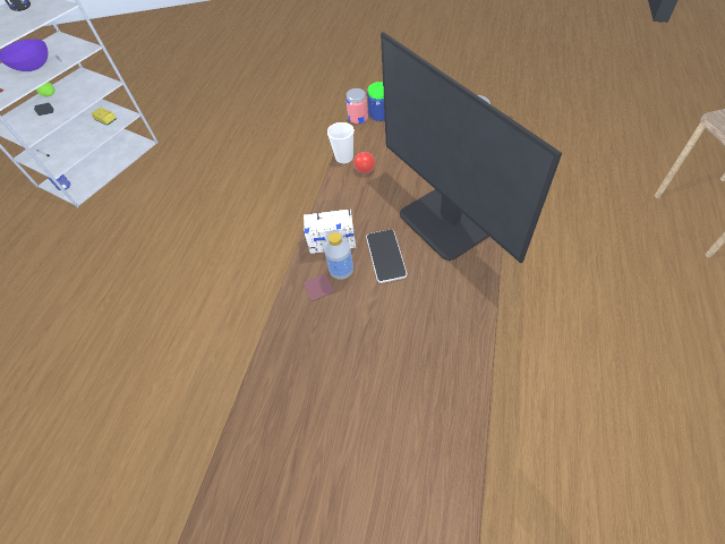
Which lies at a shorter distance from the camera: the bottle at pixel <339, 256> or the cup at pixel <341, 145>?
the bottle
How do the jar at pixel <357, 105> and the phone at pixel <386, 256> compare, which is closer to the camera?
the phone
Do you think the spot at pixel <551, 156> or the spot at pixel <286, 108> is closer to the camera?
the spot at pixel <551, 156>
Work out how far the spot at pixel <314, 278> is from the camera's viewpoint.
approx. 116cm
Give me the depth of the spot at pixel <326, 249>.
approx. 109cm
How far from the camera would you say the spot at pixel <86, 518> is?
approx. 155cm
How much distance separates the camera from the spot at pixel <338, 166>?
approx. 140cm
